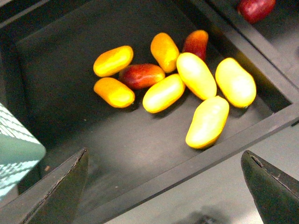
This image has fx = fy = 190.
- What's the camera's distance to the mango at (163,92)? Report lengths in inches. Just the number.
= 15.7
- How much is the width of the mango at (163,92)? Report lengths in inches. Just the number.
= 2.4
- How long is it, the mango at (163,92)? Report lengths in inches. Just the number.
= 4.0
